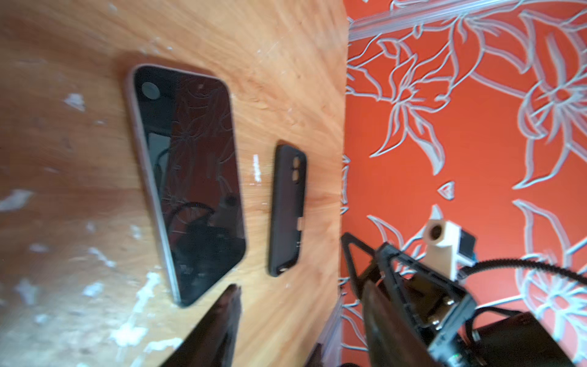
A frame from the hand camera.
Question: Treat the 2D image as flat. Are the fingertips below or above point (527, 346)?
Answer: above

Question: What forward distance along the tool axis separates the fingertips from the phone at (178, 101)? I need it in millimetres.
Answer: ~73 millimetres

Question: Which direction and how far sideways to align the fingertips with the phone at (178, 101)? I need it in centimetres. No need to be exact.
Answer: 7 centimetres left

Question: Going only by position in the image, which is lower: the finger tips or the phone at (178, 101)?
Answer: the finger tips

